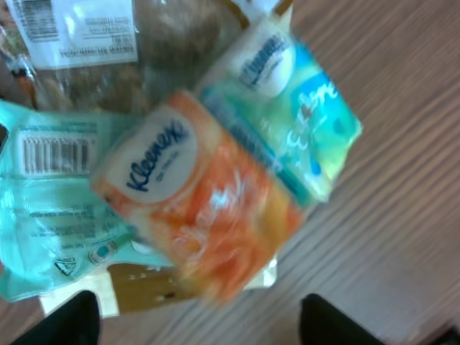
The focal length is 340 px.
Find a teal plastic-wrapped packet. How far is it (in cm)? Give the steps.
Pixel: (63, 235)
Opposite edges: (47, 113), (83, 274)
Span in pixels = sqrt((83 - 47)^2 + (274 - 113)^2) = 165 px
Actual span: about 6.7 cm
Depth = focal length * actual span / span in pixels = 340 * 6.7 / 165 = 13.8 cm
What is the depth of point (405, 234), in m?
0.250
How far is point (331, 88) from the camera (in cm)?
14.9
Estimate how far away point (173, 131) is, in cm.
11.8
